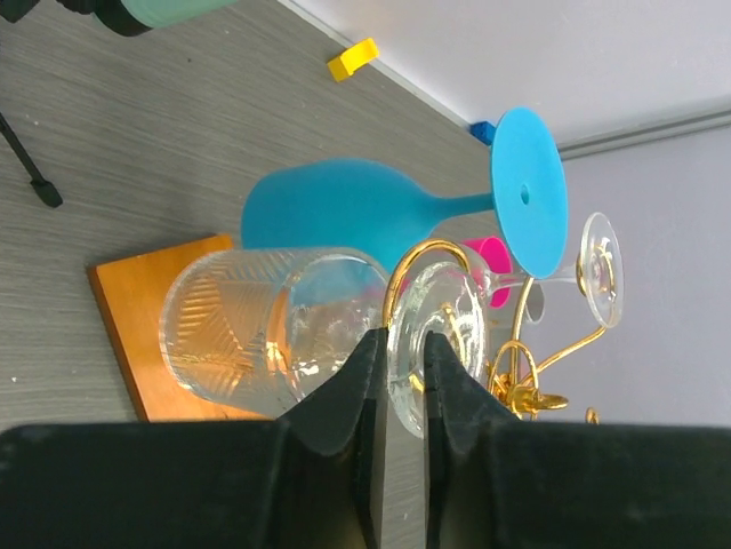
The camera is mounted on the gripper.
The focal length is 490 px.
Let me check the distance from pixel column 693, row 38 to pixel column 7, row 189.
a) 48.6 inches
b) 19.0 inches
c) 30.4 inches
c
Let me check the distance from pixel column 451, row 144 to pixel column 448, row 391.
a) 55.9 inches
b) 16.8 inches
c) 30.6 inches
c
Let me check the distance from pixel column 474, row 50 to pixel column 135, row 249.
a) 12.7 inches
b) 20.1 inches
b
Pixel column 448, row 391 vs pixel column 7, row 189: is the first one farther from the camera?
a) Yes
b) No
b
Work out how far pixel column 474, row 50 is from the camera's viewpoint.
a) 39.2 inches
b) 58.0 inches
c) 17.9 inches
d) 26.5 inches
d
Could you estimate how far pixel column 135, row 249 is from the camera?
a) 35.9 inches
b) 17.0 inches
b
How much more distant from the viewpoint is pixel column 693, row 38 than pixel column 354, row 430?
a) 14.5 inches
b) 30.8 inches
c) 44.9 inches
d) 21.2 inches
d
